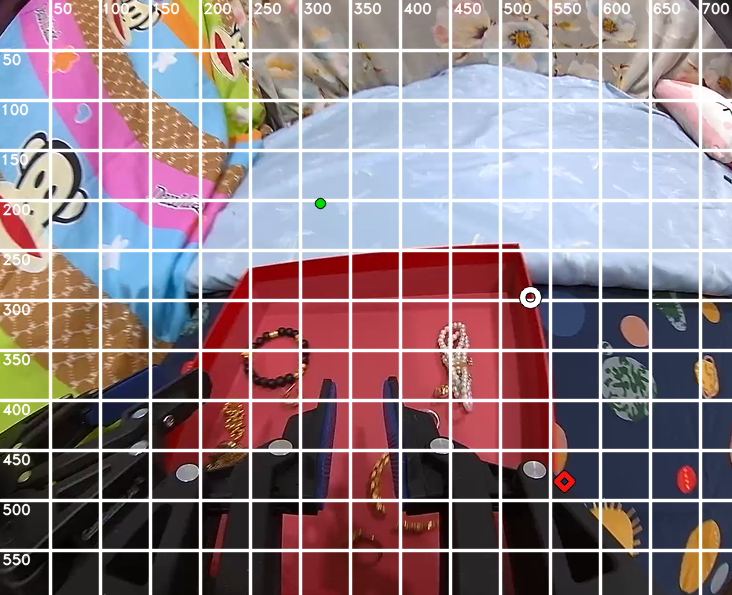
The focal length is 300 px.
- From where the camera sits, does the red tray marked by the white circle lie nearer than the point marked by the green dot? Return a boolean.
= true
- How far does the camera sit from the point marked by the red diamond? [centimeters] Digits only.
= 12.5
